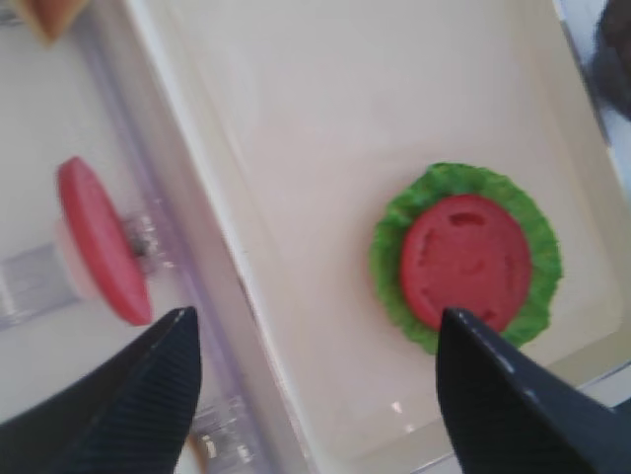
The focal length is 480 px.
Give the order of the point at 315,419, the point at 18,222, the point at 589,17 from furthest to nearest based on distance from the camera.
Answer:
the point at 589,17
the point at 315,419
the point at 18,222

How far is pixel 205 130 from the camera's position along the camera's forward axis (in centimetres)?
27.8

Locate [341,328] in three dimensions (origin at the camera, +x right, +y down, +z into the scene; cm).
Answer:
(1.5, 6.7, 29.0)

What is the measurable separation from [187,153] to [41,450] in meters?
0.224

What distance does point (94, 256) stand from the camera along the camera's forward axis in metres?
0.180

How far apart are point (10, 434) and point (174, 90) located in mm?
232

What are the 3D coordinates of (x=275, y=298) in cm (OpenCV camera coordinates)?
(-2.4, 4.8, 28.2)

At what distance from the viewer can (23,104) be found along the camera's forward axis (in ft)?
0.843

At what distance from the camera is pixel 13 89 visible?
0.256 meters

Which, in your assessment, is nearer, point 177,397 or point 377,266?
point 177,397

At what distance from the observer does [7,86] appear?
256 millimetres

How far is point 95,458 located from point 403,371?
0.826 feet

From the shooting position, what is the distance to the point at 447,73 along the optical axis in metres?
0.313

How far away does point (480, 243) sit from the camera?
0.277m

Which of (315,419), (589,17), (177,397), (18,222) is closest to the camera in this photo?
(177,397)

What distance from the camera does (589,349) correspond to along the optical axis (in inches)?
12.77

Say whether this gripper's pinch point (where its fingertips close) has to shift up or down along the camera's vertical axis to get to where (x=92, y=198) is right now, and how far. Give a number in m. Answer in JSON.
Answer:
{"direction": "up", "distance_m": 0.035}

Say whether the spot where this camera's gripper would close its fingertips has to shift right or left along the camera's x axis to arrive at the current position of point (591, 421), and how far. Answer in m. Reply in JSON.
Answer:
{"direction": "right", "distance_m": 0.039}

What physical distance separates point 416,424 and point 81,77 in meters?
0.278

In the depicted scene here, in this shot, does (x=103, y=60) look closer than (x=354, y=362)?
Yes

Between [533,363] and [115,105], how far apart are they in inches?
9.75

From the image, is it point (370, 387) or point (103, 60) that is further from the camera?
point (370, 387)

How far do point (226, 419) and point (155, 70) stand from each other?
19.5cm

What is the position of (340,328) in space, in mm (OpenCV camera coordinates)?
(14, 67, 290)

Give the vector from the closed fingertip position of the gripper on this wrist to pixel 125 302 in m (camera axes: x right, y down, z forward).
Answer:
(-0.076, 0.006, 0.070)

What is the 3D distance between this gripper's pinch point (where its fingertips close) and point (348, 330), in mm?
175

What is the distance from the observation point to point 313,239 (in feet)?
0.948
